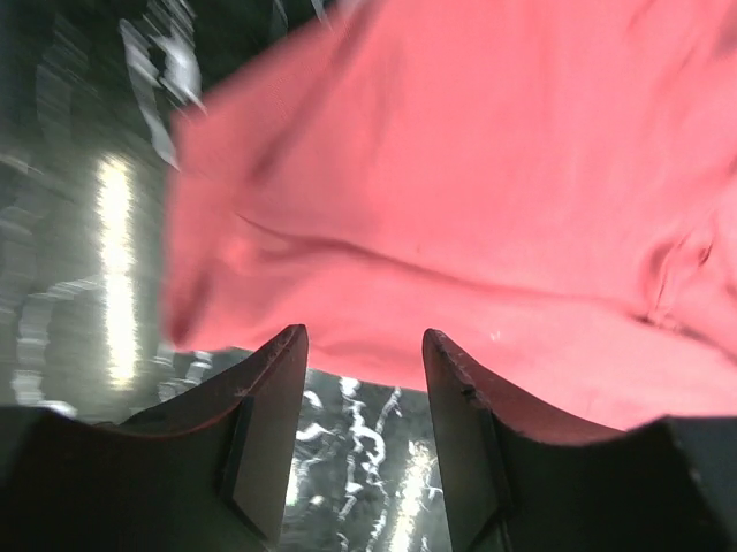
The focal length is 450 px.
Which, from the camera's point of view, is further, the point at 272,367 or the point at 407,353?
the point at 407,353

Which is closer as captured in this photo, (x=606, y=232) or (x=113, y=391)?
(x=113, y=391)

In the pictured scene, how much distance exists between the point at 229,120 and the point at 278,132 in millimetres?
18

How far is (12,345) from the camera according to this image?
17.2 cm

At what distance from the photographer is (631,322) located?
0.245m

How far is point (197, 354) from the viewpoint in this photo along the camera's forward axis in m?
0.195

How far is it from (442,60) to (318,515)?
23.7 cm

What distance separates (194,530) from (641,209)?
0.754 feet

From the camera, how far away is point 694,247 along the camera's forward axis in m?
0.242

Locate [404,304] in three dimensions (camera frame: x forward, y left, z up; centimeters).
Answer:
(21.1, -1.6, -1.1)

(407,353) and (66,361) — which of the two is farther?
(407,353)

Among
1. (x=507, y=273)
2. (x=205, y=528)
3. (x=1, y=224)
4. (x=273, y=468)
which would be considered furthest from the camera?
(x=507, y=273)

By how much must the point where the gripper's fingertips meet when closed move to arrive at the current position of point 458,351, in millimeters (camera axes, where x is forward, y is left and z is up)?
(-29, -26, 0)

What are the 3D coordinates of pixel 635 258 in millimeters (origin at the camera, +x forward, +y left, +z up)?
(226, -134, 11)

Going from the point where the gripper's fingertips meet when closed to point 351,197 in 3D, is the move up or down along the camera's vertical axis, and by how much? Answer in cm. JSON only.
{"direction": "up", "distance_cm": 5.2}

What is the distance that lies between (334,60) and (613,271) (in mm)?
169

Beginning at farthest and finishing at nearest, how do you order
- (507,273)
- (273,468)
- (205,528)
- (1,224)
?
(507,273) → (1,224) → (273,468) → (205,528)

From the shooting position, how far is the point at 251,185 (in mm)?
173

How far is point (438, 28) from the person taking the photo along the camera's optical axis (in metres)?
0.158

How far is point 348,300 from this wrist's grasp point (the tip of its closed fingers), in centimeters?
5.5

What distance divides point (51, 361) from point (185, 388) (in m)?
0.053

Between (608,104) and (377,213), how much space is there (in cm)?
11.1

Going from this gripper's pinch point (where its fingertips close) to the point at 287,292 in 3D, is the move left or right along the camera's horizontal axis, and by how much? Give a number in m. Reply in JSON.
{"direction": "left", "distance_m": 0.034}

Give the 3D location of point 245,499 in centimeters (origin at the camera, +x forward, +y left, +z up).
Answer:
(8.1, 2.3, -4.0)

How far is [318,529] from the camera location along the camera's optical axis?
0.254 metres

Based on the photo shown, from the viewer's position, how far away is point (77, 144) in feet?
0.503

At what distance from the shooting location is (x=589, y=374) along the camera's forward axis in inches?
10.12
